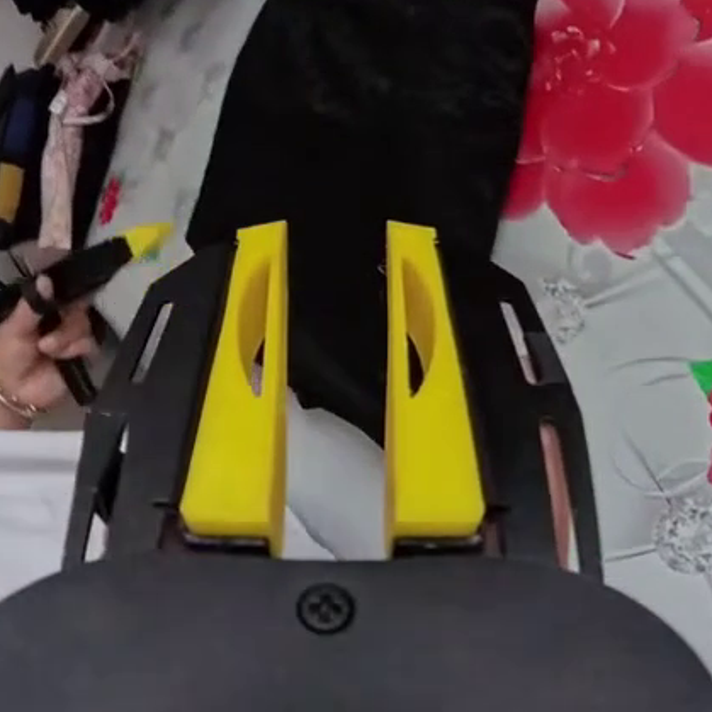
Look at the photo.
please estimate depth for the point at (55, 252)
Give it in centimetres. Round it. The range from the camera to the point at (55, 252) is 62 cm.
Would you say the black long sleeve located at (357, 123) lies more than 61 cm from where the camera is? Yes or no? No.
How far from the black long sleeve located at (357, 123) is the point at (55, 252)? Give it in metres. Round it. The distance from the point at (55, 252) to the black long sleeve located at (357, 123) is 0.57 m.
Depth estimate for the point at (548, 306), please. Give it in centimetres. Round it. In camera coordinates, the point at (548, 306) has a depth of 22 cm.
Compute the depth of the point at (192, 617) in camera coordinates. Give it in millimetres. In this image, the depth of the point at (192, 617) is roughly 50 mm.
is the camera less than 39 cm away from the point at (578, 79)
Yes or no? Yes.
